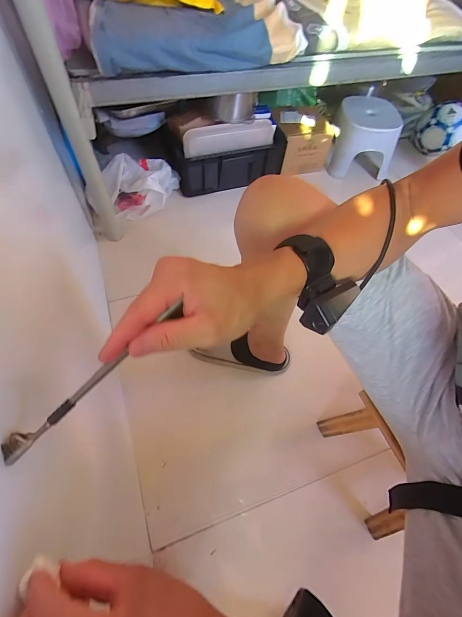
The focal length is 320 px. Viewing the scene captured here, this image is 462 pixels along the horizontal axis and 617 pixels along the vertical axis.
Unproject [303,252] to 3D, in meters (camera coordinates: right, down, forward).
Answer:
(0.069, -0.054, 0.301)

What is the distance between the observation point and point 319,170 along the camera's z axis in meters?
1.285

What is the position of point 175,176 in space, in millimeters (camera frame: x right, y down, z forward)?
(-203, -483, 1152)

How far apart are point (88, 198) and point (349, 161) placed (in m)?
0.988

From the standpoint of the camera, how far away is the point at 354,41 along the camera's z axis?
807mm

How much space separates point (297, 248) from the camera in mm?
307

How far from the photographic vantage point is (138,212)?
109.2cm

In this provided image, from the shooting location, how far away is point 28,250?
0.933m

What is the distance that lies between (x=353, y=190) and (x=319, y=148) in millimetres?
228

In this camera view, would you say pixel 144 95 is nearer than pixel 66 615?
No

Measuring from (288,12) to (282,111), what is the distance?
0.408 meters

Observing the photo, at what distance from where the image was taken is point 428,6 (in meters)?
0.934

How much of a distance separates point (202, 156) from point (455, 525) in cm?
109.4

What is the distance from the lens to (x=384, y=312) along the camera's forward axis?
1.408 ft

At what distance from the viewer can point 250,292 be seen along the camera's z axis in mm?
255

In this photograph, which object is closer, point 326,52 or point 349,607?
point 349,607

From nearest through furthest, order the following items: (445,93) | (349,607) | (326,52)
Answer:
(349,607)
(326,52)
(445,93)

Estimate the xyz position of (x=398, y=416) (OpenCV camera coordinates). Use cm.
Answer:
(23.9, 15.4, 45.2)

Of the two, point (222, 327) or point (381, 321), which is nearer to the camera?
point (222, 327)

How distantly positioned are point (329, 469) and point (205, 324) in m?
0.644

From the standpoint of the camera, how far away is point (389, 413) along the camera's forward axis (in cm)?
46.1

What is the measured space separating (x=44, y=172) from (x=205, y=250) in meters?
0.579

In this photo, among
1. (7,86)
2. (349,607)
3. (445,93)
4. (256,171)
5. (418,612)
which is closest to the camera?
(418,612)
